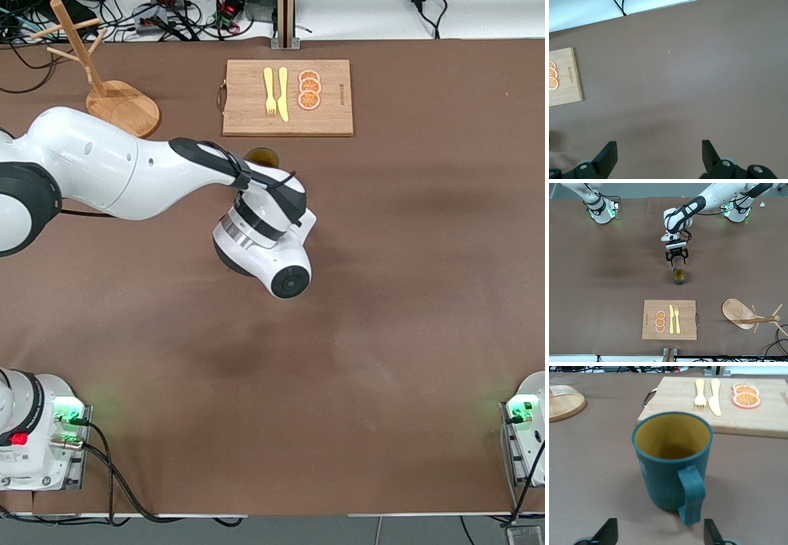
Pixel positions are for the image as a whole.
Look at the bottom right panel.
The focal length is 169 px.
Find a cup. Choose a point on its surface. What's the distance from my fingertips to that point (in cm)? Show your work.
Where the fingertips would meet: pixel (660, 530), depth ≈ 16.4 cm
Cup: pixel (672, 460), depth ≈ 14.6 cm
Forward = object depth - fingertip depth = 14.6 - 16.4 = -1.8 cm
Right of the fingertips ≈ 1.2 cm
Down from the fingertips ≈ -6.7 cm
Straight-line distance = √(forward² + right² + down²) = √((-1.8)² + 1.2² + (-6.7)²) = 7.0 cm
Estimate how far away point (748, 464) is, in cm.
26.7
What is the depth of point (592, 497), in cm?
23.8
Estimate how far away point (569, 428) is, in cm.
36.5
